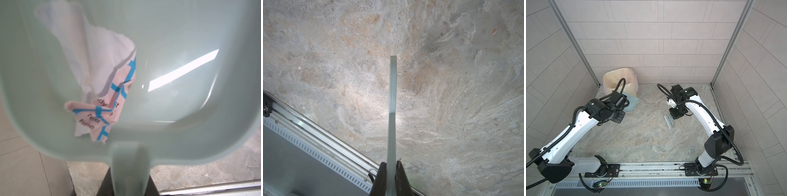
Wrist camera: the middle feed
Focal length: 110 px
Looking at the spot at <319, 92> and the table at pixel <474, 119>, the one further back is the spot at <319, 92>.
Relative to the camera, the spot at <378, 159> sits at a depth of 33 cm.
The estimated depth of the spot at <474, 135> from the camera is 27 cm.
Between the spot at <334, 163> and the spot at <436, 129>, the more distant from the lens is the spot at <334, 163>.
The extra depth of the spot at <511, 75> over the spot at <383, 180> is 16 cm.
